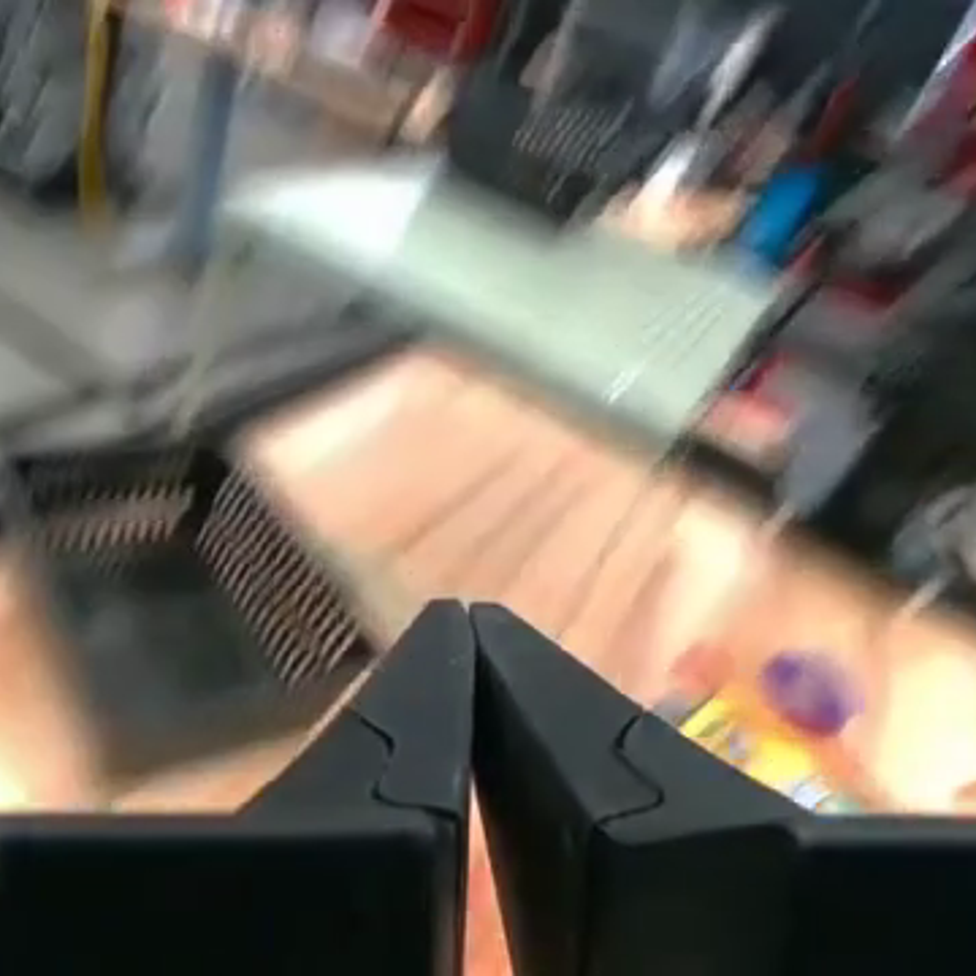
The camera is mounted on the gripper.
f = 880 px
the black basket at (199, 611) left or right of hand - left
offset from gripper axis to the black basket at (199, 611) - left: 9.7 cm, down: 12.8 cm
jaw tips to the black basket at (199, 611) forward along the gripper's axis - 25.7 cm
